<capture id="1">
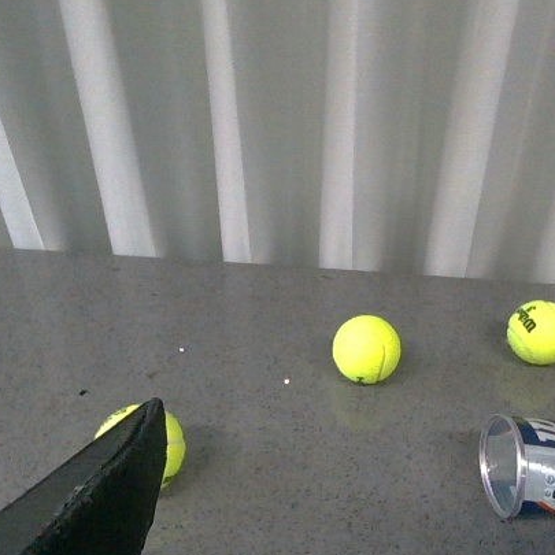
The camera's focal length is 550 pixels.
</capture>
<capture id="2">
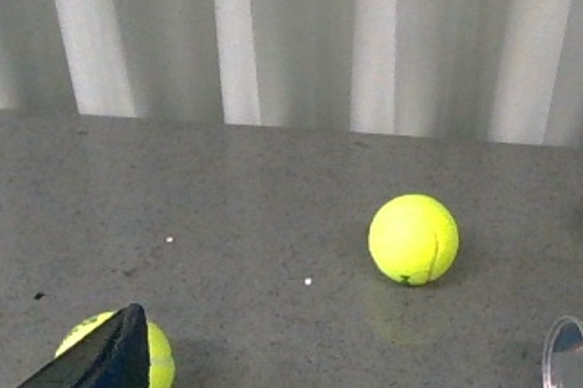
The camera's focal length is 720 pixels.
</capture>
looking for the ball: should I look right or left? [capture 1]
right
